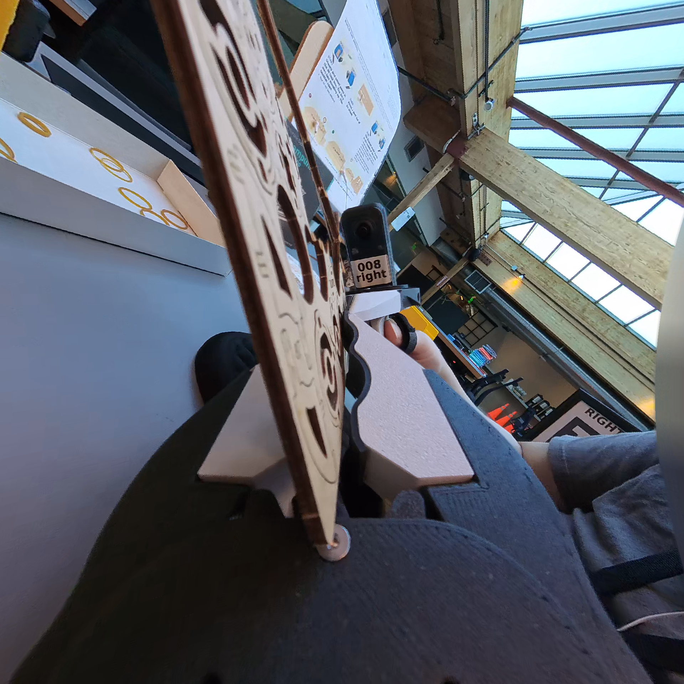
Q: What depth does the camera see the point at x=280, y=60 at (centimetres)? A rough figure will do. Number only.
A: 10
Q: depth of the point at x=339, y=51
Report lengths in centimetres. A rough figure will do. Number only.
A: 53
Q: The point at x=134, y=376 or the point at x=617, y=253, farther from camera?
A: point at x=617, y=253
